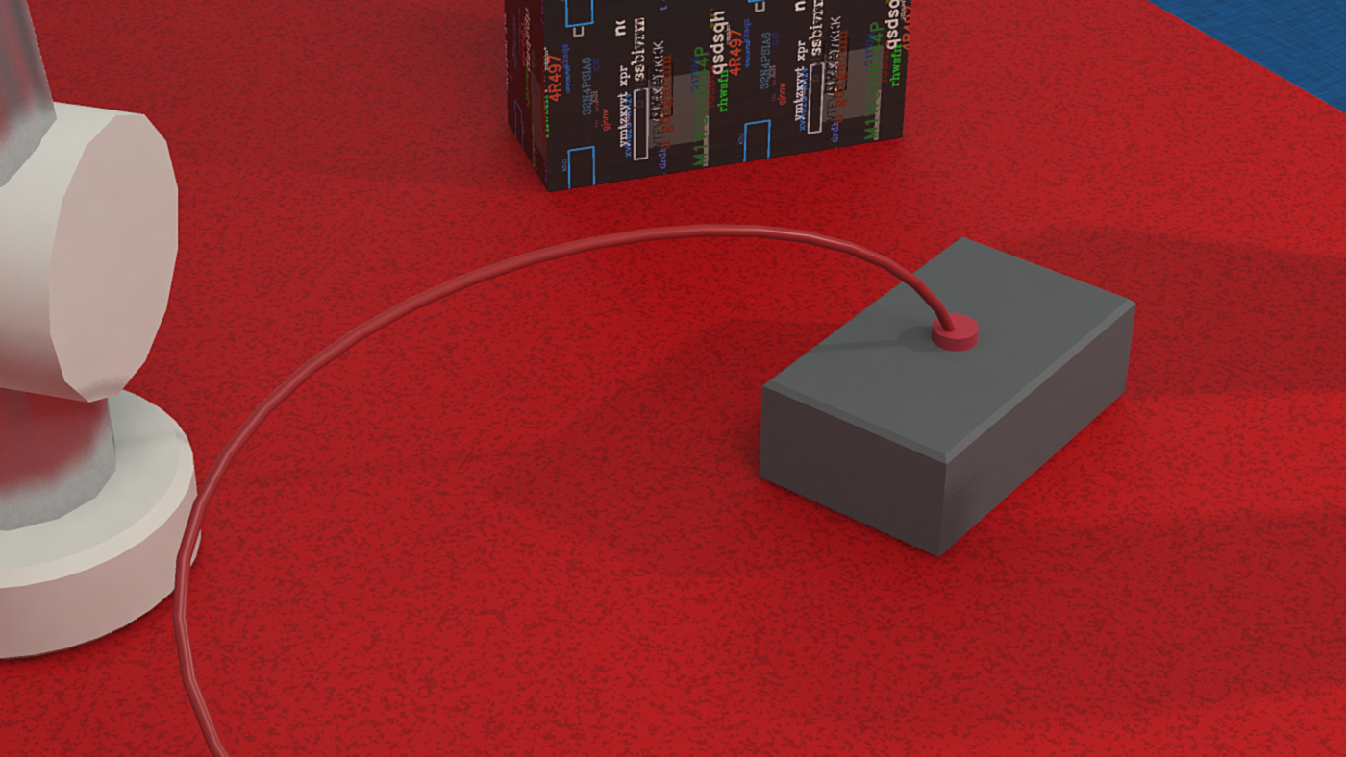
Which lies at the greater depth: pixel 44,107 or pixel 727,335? I'd go with pixel 727,335.
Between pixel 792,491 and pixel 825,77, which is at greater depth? Pixel 825,77, I'd say.
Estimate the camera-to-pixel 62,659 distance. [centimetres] Roughly 80.3 cm from the viewpoint.
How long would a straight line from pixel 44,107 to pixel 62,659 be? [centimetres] That's roughly 17.6 cm.
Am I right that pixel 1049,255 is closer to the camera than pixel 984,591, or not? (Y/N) N.
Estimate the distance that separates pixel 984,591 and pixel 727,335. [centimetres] Approximately 17.1 cm.
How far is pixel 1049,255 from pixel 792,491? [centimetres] Roughly 19.2 cm in a straight line.
